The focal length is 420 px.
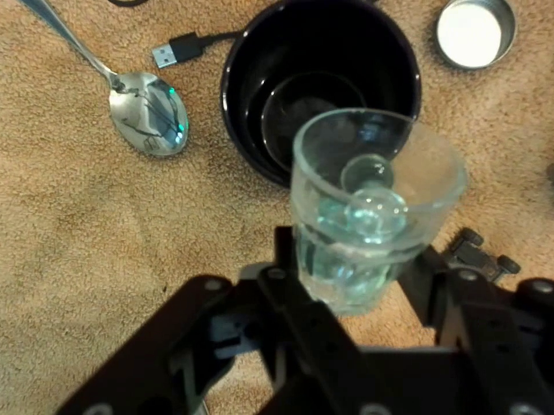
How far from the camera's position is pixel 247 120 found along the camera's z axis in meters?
0.23

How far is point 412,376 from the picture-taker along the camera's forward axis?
3.48 inches

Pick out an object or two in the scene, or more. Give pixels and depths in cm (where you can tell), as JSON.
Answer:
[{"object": "metal lid", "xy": [475, 34], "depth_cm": 25.1}, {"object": "glossy black cup", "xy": [322, 52], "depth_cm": 22.3}, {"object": "glass cup", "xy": [339, 271]}, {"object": "cable plug", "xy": [183, 49]}, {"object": "spoon", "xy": [148, 115], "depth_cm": 24.9}]

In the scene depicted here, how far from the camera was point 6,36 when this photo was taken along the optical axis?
27.4cm

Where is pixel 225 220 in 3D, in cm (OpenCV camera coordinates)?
(-3.3, 0.8, 27.4)

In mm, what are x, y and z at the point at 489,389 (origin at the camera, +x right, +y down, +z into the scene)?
(37, 32, 75)

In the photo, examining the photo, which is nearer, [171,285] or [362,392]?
[362,392]

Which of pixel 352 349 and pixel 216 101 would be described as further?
pixel 216 101

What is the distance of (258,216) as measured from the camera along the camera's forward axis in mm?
272

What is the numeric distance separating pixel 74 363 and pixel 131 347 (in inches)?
9.35

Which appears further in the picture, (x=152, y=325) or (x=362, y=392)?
(x=152, y=325)

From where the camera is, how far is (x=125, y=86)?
0.26 metres

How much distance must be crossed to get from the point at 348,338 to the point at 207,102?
21.1cm

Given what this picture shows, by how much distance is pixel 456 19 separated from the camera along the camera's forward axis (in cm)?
25.2

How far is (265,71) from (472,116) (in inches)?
5.08

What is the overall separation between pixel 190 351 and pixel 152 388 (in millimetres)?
15

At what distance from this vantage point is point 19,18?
0.27m

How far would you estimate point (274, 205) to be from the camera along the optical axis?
0.886 feet
